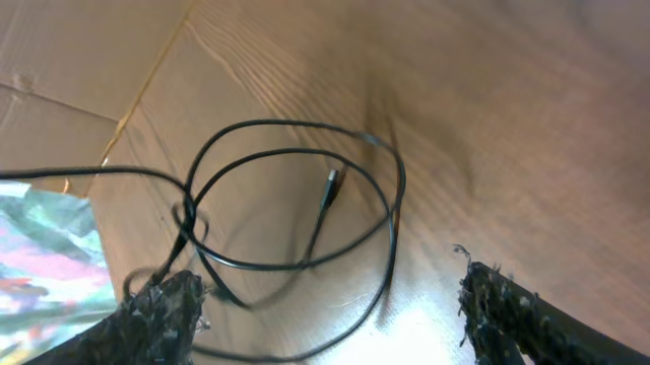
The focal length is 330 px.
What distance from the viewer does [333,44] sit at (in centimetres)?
41.0

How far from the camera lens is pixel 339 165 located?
367 mm

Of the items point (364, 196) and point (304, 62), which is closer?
point (364, 196)

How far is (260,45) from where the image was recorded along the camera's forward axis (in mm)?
497

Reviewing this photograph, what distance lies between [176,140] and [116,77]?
22.9cm

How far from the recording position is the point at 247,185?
45.1 centimetres

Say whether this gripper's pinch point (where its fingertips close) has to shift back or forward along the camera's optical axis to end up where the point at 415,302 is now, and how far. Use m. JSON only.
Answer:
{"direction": "forward", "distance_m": 0.195}

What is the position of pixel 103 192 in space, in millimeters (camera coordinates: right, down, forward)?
(-488, 25, 730)

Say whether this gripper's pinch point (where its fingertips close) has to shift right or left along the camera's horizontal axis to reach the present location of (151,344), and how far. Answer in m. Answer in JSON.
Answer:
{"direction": "left", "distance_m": 0.042}

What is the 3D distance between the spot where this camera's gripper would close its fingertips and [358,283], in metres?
0.243

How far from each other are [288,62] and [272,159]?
0.138 m

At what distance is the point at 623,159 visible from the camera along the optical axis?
0.228 metres

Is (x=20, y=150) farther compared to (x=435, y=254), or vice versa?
(x=20, y=150)

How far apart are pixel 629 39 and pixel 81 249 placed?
1.127 m

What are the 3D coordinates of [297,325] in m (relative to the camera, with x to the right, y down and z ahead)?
(-0.027, 0.158, 0.358)

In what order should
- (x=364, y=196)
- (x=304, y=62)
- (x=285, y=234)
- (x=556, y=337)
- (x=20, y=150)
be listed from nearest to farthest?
(x=556, y=337), (x=364, y=196), (x=285, y=234), (x=304, y=62), (x=20, y=150)

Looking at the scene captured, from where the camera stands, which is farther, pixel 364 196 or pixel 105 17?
pixel 105 17

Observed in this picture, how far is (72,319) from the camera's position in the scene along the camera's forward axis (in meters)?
1.020

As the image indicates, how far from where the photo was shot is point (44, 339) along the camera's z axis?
1.002m

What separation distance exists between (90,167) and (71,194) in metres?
0.085

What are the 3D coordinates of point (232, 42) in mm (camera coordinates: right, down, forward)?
(-149, -231, 544)

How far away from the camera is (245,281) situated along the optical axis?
41.7 centimetres

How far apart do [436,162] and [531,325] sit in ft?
0.815

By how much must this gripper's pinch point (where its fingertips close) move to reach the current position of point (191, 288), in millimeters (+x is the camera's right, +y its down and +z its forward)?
(-39, -2, 5)

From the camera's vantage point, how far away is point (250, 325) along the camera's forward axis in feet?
1.302

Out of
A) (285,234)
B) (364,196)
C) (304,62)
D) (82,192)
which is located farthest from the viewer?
(82,192)

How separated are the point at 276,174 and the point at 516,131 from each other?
0.267 meters
